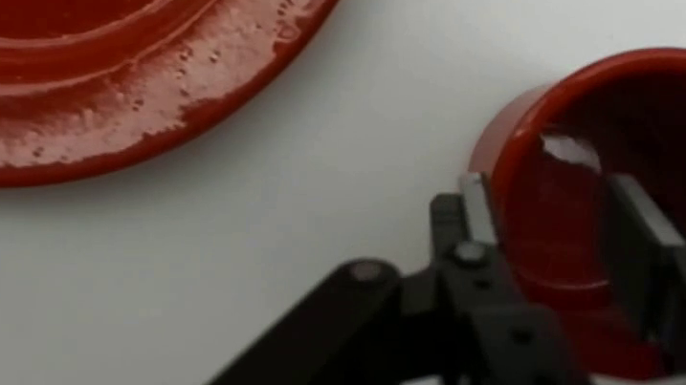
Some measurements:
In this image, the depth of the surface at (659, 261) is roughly 13.0 centimetres.
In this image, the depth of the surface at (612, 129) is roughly 24.2 centimetres.
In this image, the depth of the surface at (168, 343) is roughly 27.5 centimetres.
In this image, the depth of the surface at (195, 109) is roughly 24.5 centimetres.
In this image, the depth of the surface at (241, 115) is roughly 26.1 centimetres.
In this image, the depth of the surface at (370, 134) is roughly 25.9 centimetres.
